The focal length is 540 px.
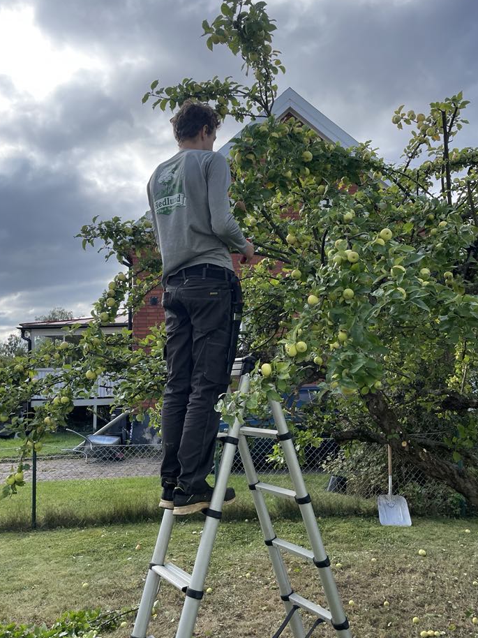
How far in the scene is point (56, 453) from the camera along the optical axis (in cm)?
1395

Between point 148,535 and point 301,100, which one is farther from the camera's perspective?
point 301,100

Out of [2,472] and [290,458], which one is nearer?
[290,458]

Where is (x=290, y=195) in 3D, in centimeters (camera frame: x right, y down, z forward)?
(33, -78, 343)

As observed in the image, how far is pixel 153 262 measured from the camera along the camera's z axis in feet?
12.2

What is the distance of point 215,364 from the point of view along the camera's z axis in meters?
2.48

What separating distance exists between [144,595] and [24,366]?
1553 millimetres

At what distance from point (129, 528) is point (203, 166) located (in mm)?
5663

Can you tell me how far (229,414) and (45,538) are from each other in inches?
224

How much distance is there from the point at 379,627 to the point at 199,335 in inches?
115

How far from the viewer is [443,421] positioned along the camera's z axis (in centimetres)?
470

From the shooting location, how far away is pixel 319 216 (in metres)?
2.72

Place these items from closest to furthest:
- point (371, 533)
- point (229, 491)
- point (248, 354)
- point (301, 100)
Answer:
1. point (229, 491)
2. point (248, 354)
3. point (371, 533)
4. point (301, 100)

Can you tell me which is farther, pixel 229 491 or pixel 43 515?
pixel 43 515

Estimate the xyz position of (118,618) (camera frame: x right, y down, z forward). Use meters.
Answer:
(-0.92, 2.27, 4.11)

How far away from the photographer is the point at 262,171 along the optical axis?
2798mm

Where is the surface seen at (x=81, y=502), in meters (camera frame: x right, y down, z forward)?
(-2.31, 2.70, 7.93)

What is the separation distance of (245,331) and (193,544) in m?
3.64

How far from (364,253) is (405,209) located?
97 centimetres

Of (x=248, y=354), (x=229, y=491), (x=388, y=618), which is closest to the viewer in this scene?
(x=229, y=491)

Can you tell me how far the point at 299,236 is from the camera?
316 cm

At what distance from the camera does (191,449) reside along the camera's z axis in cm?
240

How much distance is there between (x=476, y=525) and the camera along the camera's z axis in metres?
6.78
